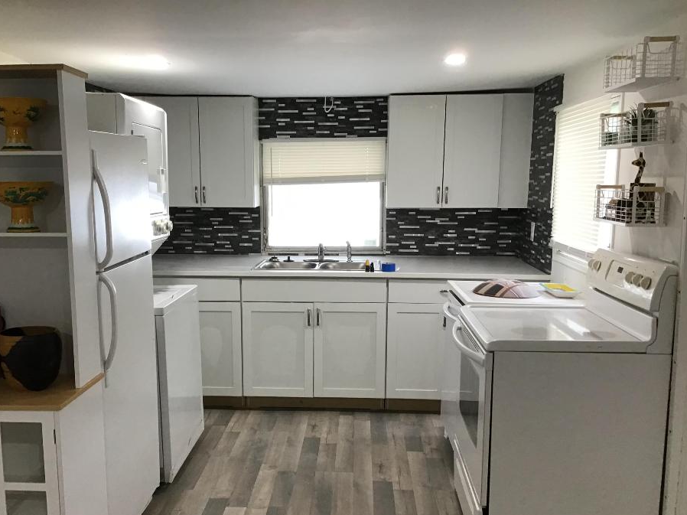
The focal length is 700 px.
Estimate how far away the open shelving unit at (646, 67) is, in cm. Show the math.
Endpoints: (604, 63), (677, 63)
True size ≈ 29.3 cm
Size in pixels = 677 − 604 = 73 px
Distance = focal length × true size ÷ size in pixels = 700 × 29.3 ÷ 73 = 281.0 cm
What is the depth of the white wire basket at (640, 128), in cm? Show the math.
Endpoints: (599, 120), (671, 113)
True size ≈ 29.8 cm
Size in pixels = √((671 − 599)² + (120 − 113)²) = 72 px
Distance = focal length × true size ÷ size in pixels = 700 × 29.8 ÷ 72 = 289.7 cm
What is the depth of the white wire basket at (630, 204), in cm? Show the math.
Endpoints: (594, 204), (664, 204)
True size ≈ 29.4 cm
Size in pixels = 664 − 594 = 70 px
Distance = focal length × true size ÷ size in pixels = 700 × 29.4 ÷ 70 = 294.0 cm
